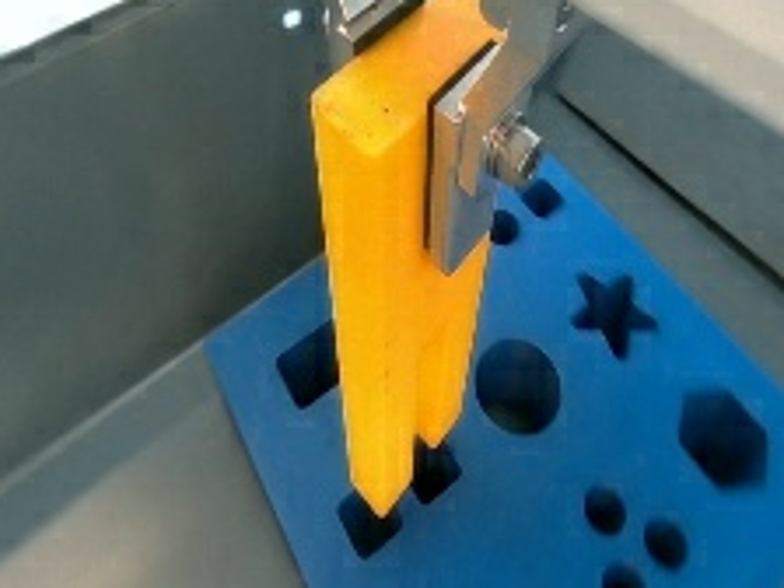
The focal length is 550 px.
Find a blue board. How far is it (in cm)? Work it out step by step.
Location: (624, 498)
Edges: (310, 587), (767, 382)
Size in pixels = √((767 − 310)² + (587 − 382)²) = 501 px
True size ≈ 23.3 cm
Depth = focal length × true size / size in pixels = 550 × 23.3 / 501 = 25.6 cm
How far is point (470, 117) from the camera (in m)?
0.111
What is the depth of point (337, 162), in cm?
12.0
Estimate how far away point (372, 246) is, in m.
0.130
